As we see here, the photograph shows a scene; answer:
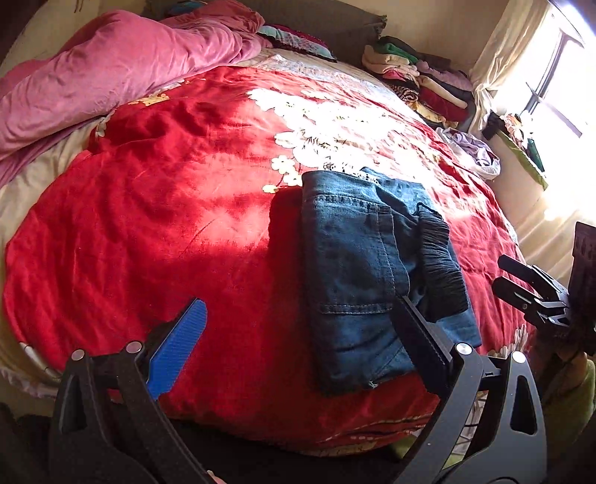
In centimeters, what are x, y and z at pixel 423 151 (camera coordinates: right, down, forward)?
(28.5, -19.4, 43.6)

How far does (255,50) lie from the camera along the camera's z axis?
769mm

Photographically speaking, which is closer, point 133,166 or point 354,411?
point 354,411

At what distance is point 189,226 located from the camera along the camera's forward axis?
0.17 m

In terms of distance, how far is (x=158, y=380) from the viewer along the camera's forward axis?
0.191ft

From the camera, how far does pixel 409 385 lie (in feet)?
0.52

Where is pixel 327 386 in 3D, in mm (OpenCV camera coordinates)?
(19, 93, 121)

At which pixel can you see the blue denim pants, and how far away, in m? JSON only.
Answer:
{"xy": [357, 268], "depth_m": 0.158}

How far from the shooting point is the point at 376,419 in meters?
0.15

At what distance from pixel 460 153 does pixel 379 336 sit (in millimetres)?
1623

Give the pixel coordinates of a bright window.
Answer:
[558, 85]

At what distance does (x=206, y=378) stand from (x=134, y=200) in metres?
0.16

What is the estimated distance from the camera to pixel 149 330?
4.89 inches

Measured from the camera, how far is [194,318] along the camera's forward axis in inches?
3.76

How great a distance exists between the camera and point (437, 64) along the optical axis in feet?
3.97

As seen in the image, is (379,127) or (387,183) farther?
(379,127)

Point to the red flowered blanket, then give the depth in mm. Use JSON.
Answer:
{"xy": [168, 208], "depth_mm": 177}

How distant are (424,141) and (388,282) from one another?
1.884 ft

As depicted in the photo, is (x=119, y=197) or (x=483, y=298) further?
(x=483, y=298)

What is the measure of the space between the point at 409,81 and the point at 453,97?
42.3 cm
